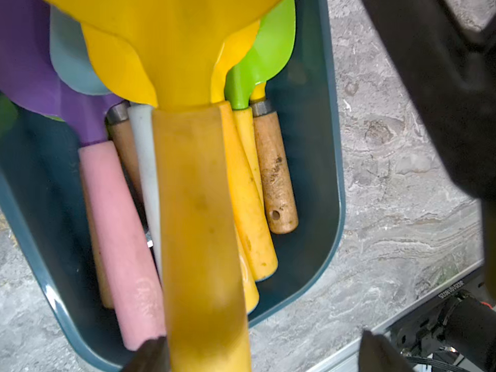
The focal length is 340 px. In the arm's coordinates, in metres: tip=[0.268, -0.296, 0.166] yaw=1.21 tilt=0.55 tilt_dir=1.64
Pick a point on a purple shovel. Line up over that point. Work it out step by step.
Purple shovel: pixel (11, 43)
Where the gripper would land: (152, 185)
Error right in the picture ~ -0.059 m
Error up in the picture ~ 0.080 m
Picture right, in the arm's axes = (cos(yaw), sin(yaw)) = (cos(1.21), sin(1.21)) = (0.353, 0.936)
Picture up, in the arm's axes = (-sin(yaw), cos(yaw)) = (-0.936, 0.353)
Move = error right * picture right + error up * picture up = -0.059 * (0.353, 0.936) + 0.080 * (-0.936, 0.353) = (-0.096, -0.027) m
New position = tip + move = (0.268, -0.296) + (-0.096, -0.027) = (0.172, -0.323) m
Length of the move = sqrt((-0.096)**2 + (-0.027)**2) = 0.100 m
Lined up to begin with (within 0.02 m)? 0.100 >= 0.02, so no
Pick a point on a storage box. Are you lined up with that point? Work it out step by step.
Storage box: pixel (320, 186)
Where the gripper would land: (152, 185)
Error right in the picture ~ 0.096 m
Error up in the picture ~ -0.001 m
Picture right, in the arm's axes = (cos(yaw), sin(yaw)) = (cos(1.21), sin(1.21)) = (0.353, 0.936)
Picture up, in the arm's axes = (-sin(yaw), cos(yaw)) = (-0.936, 0.353)
Move = error right * picture right + error up * picture up = 0.096 * (0.353, 0.936) + (-0.001) * (-0.936, 0.353) = (0.035, 0.090) m
New position = tip + move = (0.268, -0.296) + (0.035, 0.090) = (0.303, -0.206) m
Length of the move = sqrt(0.035**2 + 0.090**2) = 0.097 m
Lined up (within 0.02 m)? 0.097 >= 0.02, so no
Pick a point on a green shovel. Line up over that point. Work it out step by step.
Green shovel: pixel (269, 43)
Where the gripper would land: (152, 185)
Error right in the picture ~ 0.061 m
Error up in the picture ~ 0.082 m
Picture right, in the arm's axes = (cos(yaw), sin(yaw)) = (cos(1.21), sin(1.21)) = (0.353, 0.936)
Picture up, in the arm's axes = (-sin(yaw), cos(yaw)) = (-0.936, 0.353)
Move = error right * picture right + error up * picture up = 0.061 * (0.353, 0.936) + 0.082 * (-0.936, 0.353) = (-0.055, 0.086) m
New position = tip + move = (0.268, -0.296) + (-0.055, 0.086) = (0.213, -0.210) m
Length of the move = sqrt((-0.055)**2 + 0.086**2) = 0.102 m
Lined up to begin with (within 0.02 m)? 0.102 >= 0.02, so no
